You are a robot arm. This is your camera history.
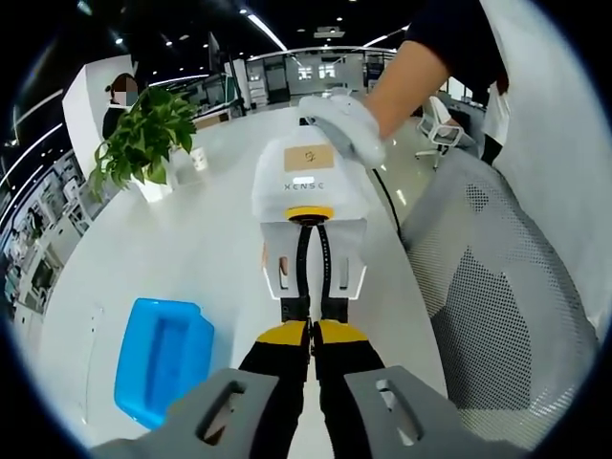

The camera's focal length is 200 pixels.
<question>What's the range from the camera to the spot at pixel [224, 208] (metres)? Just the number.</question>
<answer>0.41</answer>
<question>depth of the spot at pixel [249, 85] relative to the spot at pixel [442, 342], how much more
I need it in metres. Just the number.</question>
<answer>4.31</answer>
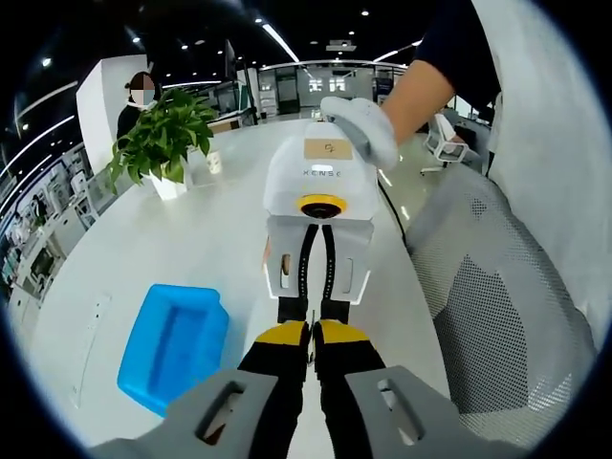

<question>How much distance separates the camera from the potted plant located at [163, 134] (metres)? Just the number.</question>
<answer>0.36</answer>
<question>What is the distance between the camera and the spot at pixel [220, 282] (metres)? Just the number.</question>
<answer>0.28</answer>
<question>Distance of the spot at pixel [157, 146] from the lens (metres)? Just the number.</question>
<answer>0.40</answer>
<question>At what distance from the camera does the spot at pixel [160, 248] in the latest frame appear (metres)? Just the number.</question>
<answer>0.36</answer>
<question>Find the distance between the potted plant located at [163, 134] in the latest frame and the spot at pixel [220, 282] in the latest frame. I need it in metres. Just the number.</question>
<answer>0.39</answer>
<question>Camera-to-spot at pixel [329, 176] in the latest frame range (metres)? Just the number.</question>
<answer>0.10</answer>
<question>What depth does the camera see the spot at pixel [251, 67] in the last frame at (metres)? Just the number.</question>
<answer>4.27</answer>
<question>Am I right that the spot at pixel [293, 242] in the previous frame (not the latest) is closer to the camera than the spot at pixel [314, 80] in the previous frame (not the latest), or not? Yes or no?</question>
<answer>yes</answer>
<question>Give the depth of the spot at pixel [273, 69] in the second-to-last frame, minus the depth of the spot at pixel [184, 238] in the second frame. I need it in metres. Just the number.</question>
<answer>3.86</answer>
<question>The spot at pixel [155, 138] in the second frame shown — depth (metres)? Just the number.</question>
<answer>0.36</answer>
